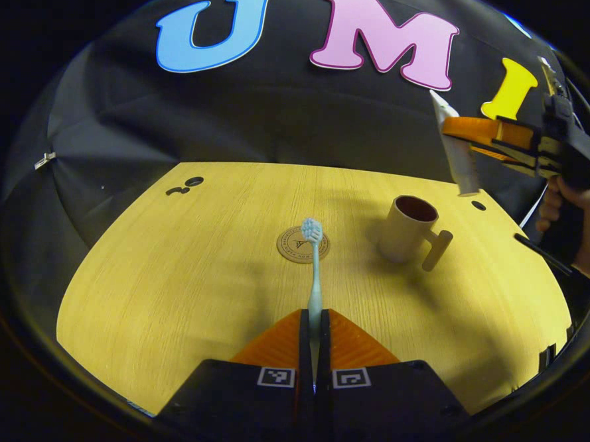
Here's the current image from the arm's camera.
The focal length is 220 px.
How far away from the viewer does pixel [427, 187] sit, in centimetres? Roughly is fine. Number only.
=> 54
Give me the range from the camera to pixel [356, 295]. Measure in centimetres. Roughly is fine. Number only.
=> 28
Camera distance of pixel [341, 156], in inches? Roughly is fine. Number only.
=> 22
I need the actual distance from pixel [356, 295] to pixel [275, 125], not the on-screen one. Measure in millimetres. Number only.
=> 486
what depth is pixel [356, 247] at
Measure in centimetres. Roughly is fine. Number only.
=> 36
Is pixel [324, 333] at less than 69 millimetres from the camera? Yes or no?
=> no
